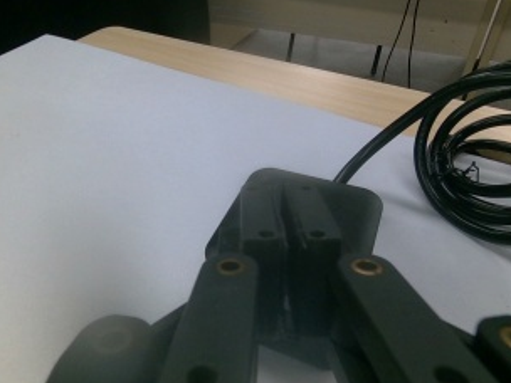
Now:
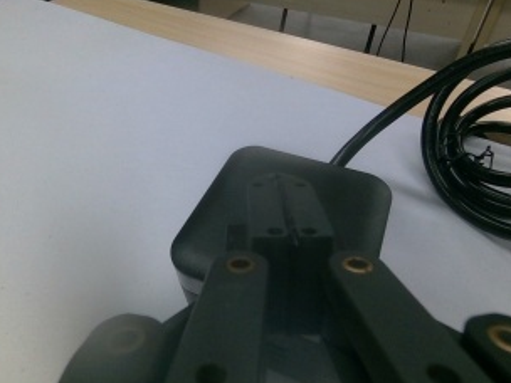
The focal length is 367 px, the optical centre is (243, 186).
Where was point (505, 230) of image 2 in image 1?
[491, 235]
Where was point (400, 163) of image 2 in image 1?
[397, 179]
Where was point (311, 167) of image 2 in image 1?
[317, 184]
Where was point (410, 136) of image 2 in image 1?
[406, 155]
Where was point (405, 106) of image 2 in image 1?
[401, 127]
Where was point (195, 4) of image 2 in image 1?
[207, 33]
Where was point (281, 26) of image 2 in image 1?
[289, 50]
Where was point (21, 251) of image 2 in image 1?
[69, 262]
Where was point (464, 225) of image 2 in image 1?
[455, 232]
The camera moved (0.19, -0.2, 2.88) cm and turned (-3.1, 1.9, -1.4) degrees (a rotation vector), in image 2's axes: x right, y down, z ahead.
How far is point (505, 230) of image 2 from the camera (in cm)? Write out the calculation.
Same point in image 1: (491, 235)
Lens distortion: small
Corrected for the turn = (491, 235) rotated by (3.1, -1.9, 1.4) degrees = (471, 220)
Shift in x = 471 − 505 = -34 px
Pixels from centre = 471 − 243 = 228 px
Depth = (focal length × move right − pixels from centre × move ahead) ÷ shift = (367 × 0.19 − 228 × 2.88) ÷ (-34) = (69.73 − 656.64) ÷ (-34) = -586.91 ÷ (-34) = 17.3 cm
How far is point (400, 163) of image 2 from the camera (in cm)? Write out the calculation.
Same point in image 1: (397, 179)
Lens distortion: small
Corrected for the turn = (397, 179) rotated by (3.1, -1.9, 1.4) degrees = (384, 163)
Shift in x = 384 − 400 = -16 px
Pixels from centre = 384 − 243 = 141 px
Depth = (focal length × move right − pixels from centre × move ahead) ÷ shift = (367 × 0.19 − 141 × 2.88) ÷ (-16) = (69.73 − 406.08) ÷ (-16) = -336.35 ÷ (-16) = 21.0 cm
